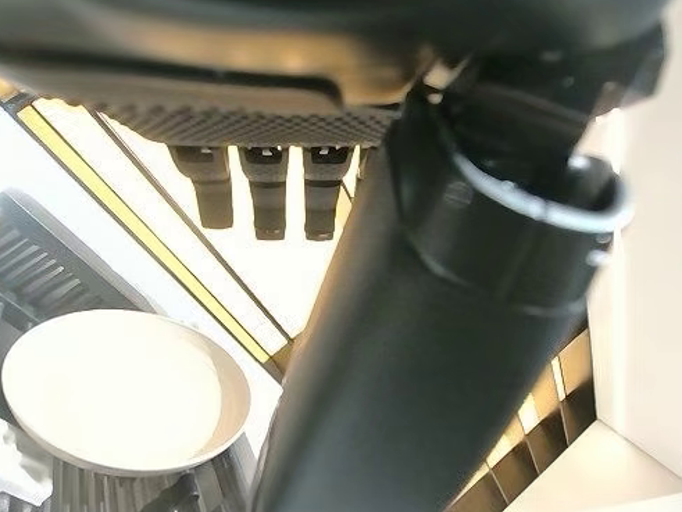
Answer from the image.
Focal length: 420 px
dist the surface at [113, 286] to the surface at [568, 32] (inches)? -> The distance is about 19.8 in.
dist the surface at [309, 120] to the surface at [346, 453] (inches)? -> The distance is about 2.1 in.
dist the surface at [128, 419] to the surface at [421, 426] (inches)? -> The distance is about 14.8 in.
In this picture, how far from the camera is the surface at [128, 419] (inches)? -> Maybe 14.1 in.
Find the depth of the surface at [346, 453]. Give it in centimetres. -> Around 6.4 cm.
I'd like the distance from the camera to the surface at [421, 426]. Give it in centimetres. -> Depth: 6.0 cm.
